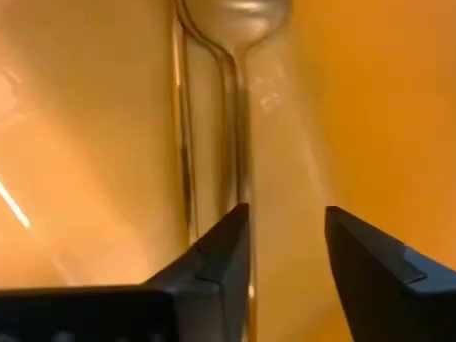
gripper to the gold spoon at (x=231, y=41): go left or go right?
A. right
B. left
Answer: B.
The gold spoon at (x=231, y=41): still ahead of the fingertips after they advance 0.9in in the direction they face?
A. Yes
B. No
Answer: A.
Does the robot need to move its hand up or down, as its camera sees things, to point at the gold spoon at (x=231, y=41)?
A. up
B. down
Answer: A.
